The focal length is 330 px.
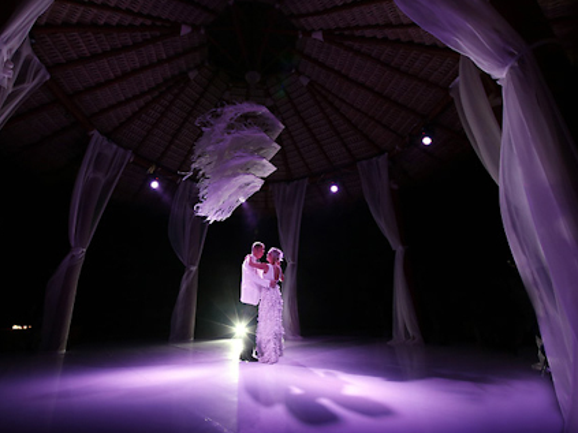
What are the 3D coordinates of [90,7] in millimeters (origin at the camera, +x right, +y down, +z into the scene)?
(-2169, -2284, 3360)

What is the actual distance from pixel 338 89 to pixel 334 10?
1.39 metres

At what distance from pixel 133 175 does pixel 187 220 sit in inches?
63.6

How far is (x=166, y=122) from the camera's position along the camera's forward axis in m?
5.47

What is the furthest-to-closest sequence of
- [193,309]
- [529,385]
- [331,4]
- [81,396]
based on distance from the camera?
[193,309] > [331,4] > [529,385] > [81,396]

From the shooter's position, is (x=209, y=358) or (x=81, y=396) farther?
(x=209, y=358)

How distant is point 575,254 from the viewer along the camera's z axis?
1494 mm

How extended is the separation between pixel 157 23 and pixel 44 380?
3961 mm

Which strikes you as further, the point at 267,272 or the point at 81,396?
the point at 267,272

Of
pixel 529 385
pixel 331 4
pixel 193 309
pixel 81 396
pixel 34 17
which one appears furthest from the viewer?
pixel 193 309

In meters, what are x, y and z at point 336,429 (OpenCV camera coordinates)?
(0.21, 0.98, 1.59)

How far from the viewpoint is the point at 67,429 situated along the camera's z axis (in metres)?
1.51

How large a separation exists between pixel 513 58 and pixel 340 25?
9.34 feet

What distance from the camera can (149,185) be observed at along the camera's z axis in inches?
275

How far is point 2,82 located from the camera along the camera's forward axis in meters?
2.05

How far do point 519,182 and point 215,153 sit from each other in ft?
7.76

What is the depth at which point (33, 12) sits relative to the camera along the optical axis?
174 centimetres

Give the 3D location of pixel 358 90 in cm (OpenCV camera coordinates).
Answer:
(104, -192, 509)

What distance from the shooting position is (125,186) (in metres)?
6.87

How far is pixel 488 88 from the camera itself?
282 cm

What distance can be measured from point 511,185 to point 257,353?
125 inches

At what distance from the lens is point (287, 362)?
3780mm

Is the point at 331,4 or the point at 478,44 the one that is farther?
the point at 331,4
